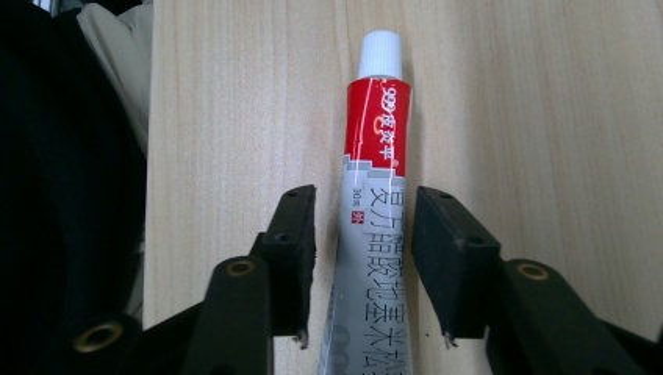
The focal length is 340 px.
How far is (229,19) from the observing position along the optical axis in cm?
14.1

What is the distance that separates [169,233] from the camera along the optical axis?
0.429ft

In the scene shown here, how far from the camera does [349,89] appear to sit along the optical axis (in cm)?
11.4

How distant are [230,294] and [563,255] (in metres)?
0.104

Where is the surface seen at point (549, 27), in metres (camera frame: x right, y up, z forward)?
(0.078, 0.057, 0.119)

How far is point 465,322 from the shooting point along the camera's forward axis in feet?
0.238

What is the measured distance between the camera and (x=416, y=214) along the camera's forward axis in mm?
97

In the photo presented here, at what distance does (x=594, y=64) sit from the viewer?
115 millimetres

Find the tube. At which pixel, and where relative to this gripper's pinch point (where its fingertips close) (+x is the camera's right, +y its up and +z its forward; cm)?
(372,157), offset (0.4, 1.8, -0.8)

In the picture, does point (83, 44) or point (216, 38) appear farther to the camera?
point (83, 44)

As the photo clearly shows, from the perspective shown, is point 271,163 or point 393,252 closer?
point 393,252

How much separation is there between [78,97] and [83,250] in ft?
0.317

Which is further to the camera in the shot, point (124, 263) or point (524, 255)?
point (124, 263)

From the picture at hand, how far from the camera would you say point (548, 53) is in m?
0.118

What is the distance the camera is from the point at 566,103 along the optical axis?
114mm

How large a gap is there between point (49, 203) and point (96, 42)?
12.7 centimetres

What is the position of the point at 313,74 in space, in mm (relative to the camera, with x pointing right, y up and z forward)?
(-6, 44, 131)

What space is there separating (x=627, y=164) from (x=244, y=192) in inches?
5.13
